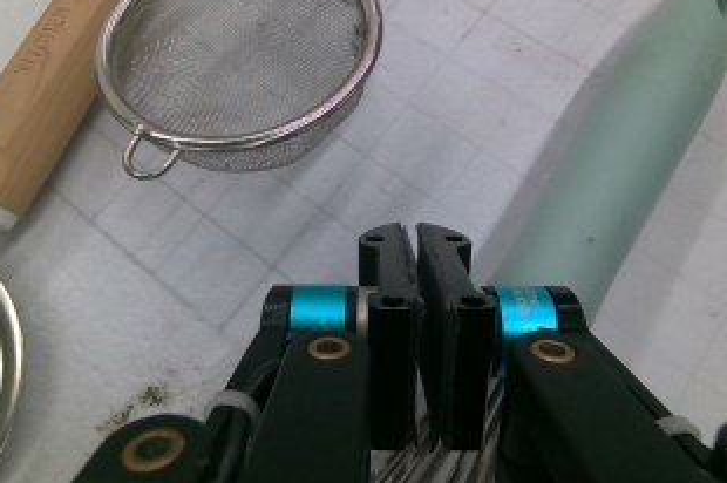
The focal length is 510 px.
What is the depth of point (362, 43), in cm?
12.1
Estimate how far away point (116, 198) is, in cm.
13.8
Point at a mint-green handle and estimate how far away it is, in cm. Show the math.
Location: (639, 125)
Endpoints: (587, 111), (677, 161)
Span in the image = √((677 - 587)² + (161 - 111)²) = 103 px
Real span ≈ 2.6 cm
Depth = focal length · real span / span in the image = 510 · 2.6 / 103 = 12.9 cm
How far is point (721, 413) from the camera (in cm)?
11.5
